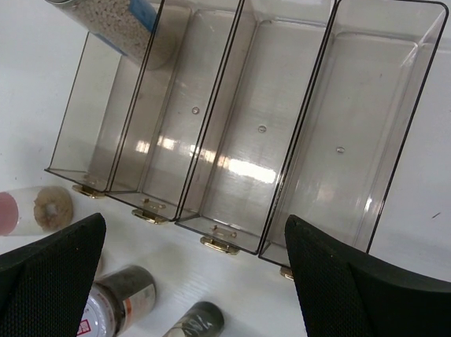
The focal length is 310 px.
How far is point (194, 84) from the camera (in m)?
0.348
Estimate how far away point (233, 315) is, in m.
0.329
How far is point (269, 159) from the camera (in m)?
0.320
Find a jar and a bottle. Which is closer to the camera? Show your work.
Jar: at (121, 298), depth ≈ 29.8 cm
Bottle: at (35, 210), depth ≈ 35.0 cm
Depths: 29.8 < 35.0
Closer to the camera: jar
